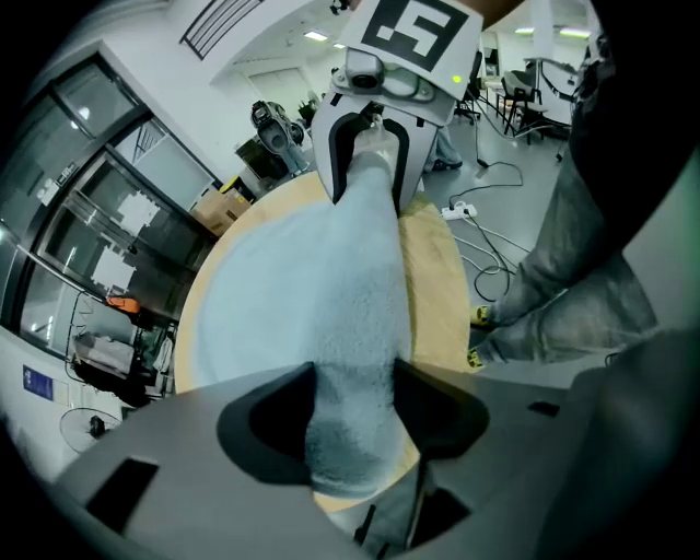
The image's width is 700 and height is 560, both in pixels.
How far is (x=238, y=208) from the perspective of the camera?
2.01m

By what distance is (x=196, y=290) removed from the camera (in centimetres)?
33.5

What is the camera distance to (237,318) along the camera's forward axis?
0.721ft

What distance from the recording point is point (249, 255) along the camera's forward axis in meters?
0.28

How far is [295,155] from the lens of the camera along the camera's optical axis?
2.01 meters

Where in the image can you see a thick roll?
(360, 294)

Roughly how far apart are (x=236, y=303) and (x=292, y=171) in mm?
2734

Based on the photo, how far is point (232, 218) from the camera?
1.94 meters

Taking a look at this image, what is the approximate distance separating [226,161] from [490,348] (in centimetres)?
397.3

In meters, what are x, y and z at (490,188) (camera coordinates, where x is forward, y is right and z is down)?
(0.908, 1.051, -0.704)

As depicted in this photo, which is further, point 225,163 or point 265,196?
point 225,163

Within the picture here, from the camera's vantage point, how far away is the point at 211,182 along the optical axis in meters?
2.19

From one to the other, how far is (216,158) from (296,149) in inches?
58.97

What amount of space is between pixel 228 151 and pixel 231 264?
11.501 feet

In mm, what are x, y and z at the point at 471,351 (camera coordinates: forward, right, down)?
(585, 527, 300)

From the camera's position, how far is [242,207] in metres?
2.05

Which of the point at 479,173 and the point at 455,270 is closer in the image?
the point at 455,270

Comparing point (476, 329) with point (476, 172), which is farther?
point (476, 172)
